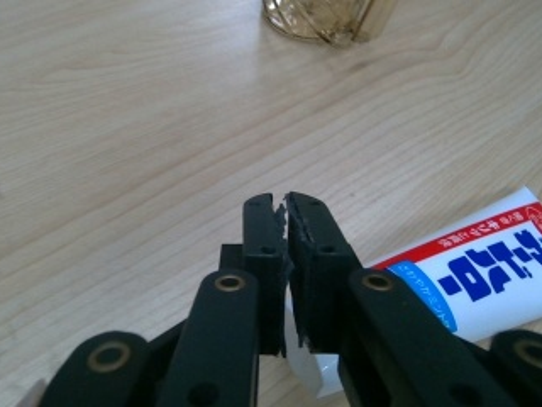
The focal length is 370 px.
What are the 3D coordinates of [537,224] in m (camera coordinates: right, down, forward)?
(0.127, 0.010, 0.185)

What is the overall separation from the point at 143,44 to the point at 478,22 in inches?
9.58

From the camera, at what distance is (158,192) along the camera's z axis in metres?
0.192

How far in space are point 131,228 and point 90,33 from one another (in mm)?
154

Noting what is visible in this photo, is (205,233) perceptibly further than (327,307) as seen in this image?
Yes

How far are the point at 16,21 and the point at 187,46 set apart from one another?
12.4 centimetres

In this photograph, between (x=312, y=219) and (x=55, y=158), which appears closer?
(x=312, y=219)

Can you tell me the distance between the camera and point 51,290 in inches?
6.40

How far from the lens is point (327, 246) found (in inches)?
3.21

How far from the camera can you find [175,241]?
0.590ft

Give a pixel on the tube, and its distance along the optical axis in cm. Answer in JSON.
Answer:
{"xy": [493, 272], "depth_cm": 16.4}

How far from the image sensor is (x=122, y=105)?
0.711 feet

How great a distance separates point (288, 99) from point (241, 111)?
3.1 cm

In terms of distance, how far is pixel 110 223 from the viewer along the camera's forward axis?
181mm

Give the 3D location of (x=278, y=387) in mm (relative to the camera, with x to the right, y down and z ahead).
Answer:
(3, 77, 154)

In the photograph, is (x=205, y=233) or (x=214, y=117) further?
(x=214, y=117)

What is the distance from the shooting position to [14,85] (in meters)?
0.217

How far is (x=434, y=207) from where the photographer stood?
0.203 m
